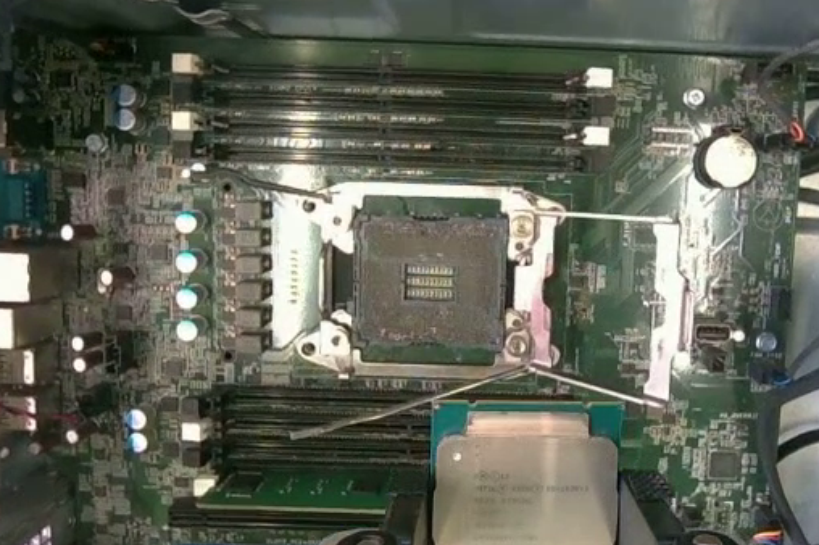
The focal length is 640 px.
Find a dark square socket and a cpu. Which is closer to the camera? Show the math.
Dark square socket: pixel (429, 282), depth ~ 25.0 cm
Cpu: pixel (521, 505), depth ~ 14.5 cm
Depths: 14.5 < 25.0
Answer: cpu
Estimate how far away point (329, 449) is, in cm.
25.7
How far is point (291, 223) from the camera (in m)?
0.249
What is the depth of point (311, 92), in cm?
24.4
